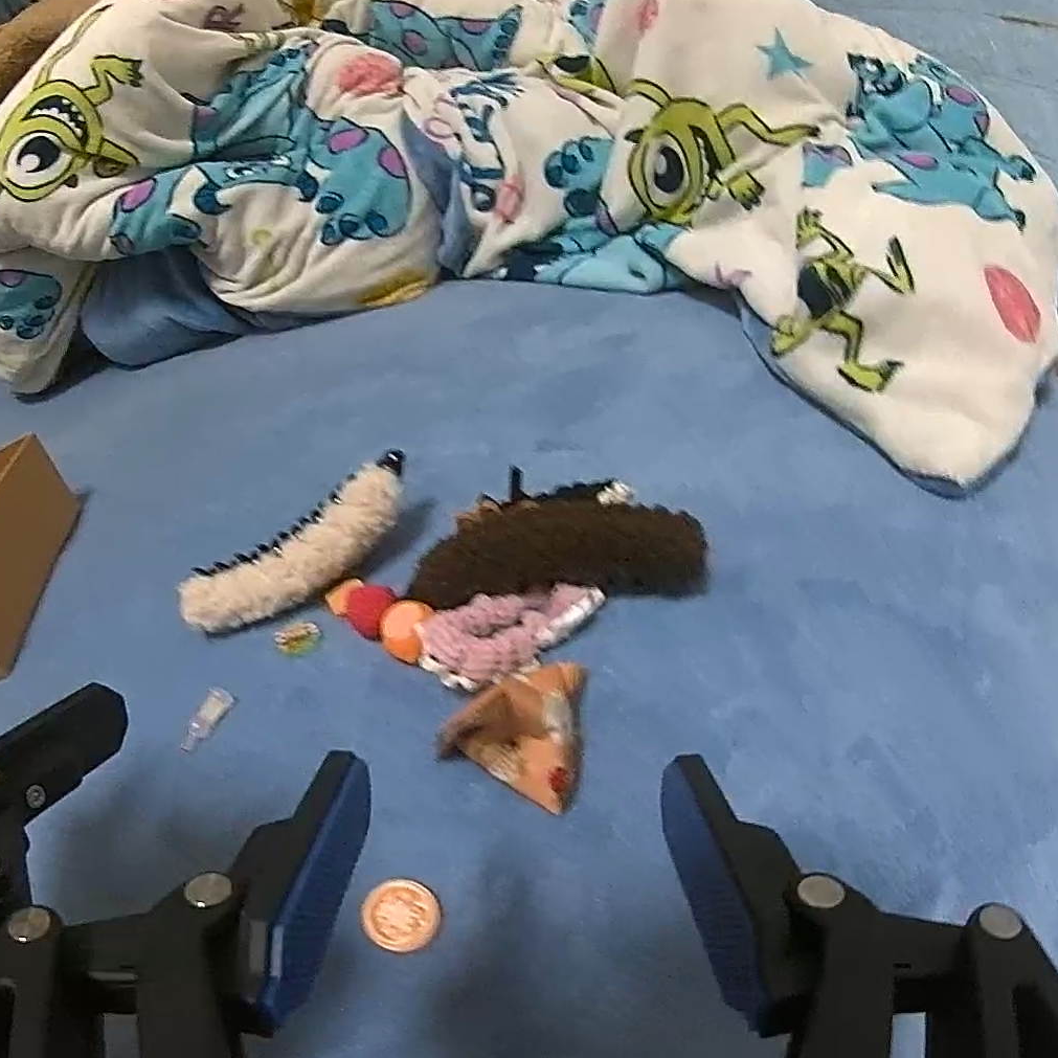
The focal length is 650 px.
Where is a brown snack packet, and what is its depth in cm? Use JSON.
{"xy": [525, 735], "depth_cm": 20.7}
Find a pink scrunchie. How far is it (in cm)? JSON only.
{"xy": [494, 640], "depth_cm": 24.2}
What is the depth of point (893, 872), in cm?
16.8
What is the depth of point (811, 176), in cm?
37.5
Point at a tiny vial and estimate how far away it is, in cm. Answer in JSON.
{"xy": [208, 716], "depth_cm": 26.1}
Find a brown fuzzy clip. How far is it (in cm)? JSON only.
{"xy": [567, 546], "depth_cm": 25.2}
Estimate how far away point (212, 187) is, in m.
0.47
